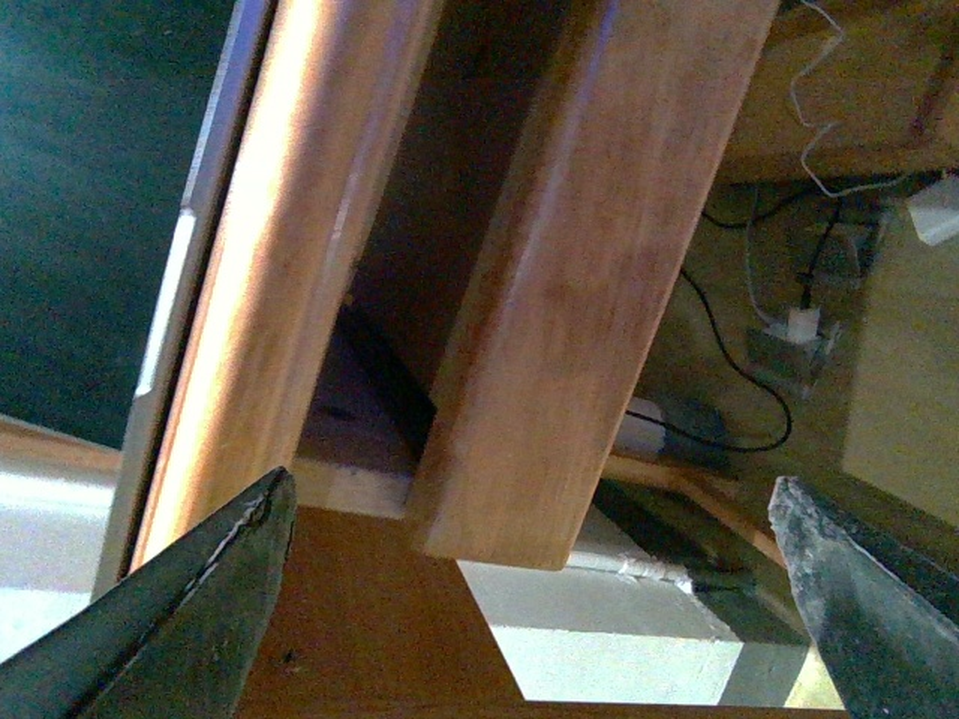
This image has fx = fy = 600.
> aligned with the pull-out tray at (585, 286) within 40 mm?
Yes
> How deep is the pull-out tray at (585, 286) relative to the fingertips, in the gripper's pointing direction?
53 mm
